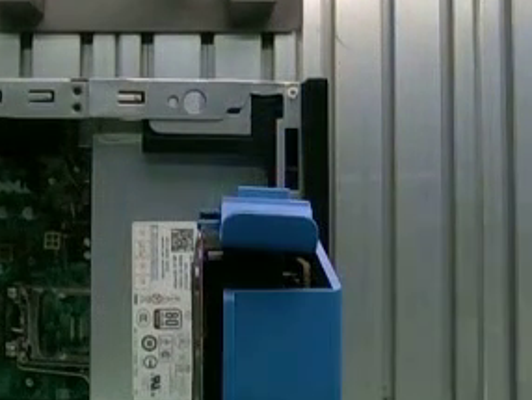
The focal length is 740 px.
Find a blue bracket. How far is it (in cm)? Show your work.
Position in the image: (279, 367)
Edges: (224, 315), (342, 314)
Apparent size = √((342 − 224)² + (315 − 314)²) = 118 px
Physical size ≈ 2.0 cm
Distance from the camera = focal length × physical size / apparent size = 740 × 2.0 / 118 = 12.5 cm
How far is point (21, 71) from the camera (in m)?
0.48
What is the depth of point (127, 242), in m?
0.32
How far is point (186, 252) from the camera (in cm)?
32.1
